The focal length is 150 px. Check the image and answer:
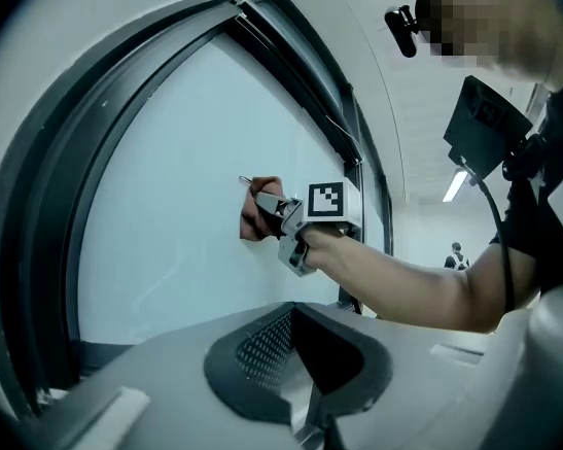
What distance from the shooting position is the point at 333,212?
206 mm

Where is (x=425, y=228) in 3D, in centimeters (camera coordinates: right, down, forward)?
(309.6, 5.2, 256.6)

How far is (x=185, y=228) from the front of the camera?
235 mm

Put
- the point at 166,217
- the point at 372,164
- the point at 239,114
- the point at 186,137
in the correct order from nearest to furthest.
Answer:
the point at 166,217 < the point at 186,137 < the point at 239,114 < the point at 372,164

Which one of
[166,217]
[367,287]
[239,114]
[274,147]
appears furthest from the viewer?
[274,147]

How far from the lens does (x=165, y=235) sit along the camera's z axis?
0.689ft

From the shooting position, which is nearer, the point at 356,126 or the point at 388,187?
the point at 356,126

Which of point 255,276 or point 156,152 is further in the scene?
point 255,276

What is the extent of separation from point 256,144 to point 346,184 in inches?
10.19

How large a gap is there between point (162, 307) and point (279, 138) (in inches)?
18.69

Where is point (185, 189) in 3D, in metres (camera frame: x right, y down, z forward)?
(-0.160, -0.058, 0.238)

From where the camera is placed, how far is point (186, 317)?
21.5cm

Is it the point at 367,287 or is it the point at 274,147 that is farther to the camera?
the point at 274,147

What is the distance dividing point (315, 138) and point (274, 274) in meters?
0.553

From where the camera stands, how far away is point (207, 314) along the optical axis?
0.241 m

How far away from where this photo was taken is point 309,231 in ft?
0.766

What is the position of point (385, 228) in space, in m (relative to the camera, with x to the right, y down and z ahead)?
(1.530, 0.040, 2.006)

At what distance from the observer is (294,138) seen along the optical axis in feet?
1.577

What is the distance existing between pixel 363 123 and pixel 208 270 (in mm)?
1927

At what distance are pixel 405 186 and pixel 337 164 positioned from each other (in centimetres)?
274.1

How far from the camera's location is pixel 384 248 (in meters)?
1.923

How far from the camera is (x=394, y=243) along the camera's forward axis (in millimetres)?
2636

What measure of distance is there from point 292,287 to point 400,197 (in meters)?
3.570
